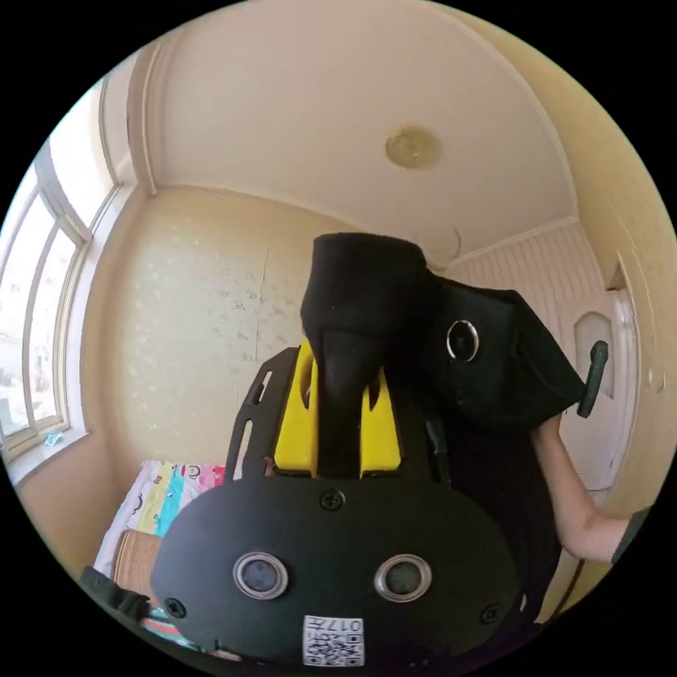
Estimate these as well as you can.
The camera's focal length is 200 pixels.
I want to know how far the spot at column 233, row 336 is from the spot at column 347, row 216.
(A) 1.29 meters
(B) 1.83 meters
B
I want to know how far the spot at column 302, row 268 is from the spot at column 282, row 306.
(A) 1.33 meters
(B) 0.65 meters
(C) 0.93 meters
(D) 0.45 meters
D
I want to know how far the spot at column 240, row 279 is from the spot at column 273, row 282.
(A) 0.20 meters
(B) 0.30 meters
B
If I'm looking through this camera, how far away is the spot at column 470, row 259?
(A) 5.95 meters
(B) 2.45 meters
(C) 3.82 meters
B
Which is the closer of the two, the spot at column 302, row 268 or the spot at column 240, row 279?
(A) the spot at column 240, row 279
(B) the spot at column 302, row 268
A
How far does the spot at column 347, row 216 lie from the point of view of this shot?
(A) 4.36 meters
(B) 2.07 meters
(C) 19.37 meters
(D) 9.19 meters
B
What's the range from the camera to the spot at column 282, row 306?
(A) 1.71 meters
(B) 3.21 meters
A
